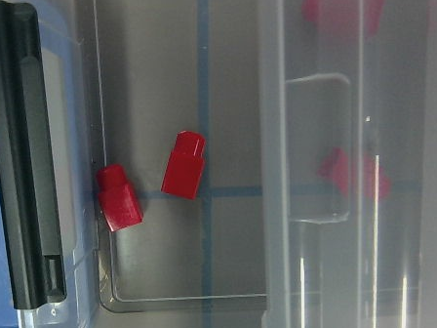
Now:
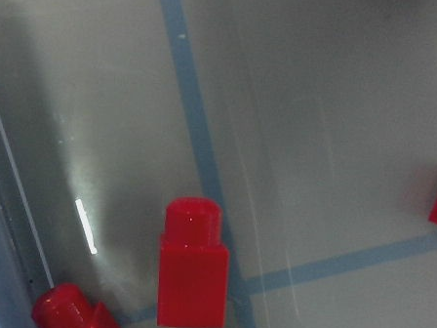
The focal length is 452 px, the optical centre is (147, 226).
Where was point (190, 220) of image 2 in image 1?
[189, 141]
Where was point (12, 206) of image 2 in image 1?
[95, 118]
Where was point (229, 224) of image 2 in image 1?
[208, 154]
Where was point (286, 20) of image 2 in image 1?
[260, 52]
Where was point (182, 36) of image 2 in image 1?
[205, 48]
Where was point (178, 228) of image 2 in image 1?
[181, 144]
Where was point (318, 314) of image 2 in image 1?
[246, 216]
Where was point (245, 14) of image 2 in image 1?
[240, 43]
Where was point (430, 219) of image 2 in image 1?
[315, 174]
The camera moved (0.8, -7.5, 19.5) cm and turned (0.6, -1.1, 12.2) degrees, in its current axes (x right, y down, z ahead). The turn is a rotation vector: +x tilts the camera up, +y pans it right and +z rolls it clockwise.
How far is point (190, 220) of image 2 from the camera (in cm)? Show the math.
Match in image 1: (189, 141)
Lens distortion: small
With the camera's turn undone = (189, 141) rotated by (-0.6, 1.1, -12.2) degrees = (179, 138)
Parallax in y = 138 − 220 = -82 px
Pixels from centre = 138 − 226 = -88 px
Depth = (focal length × move down − pixels from centre × move ahead) / parallax = (452 × (-7.5) − (-88) × 19.5) / (-82) = (-3390 − (-1716)) / (-82) = -1674 / (-82) = 20.4 cm
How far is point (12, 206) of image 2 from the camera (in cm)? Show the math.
Match in image 1: (95, 118)
Lens distortion: small
With the camera's turn undone = (95, 118) rotated by (-0.6, 1.1, -12.2) degrees = (83, 136)
Parallax in x = 83 − 12 = 71 px
Pixels from centre = 83 − 147 = -64 px
Depth = (focal length × move right − pixels from centre × move ahead) / parallax = (452 × 0.8 − (-64) × 19.5) / 71 = (361.6 − (-1248)) / 71 = 1609.6 / 71 = 22.7 cm
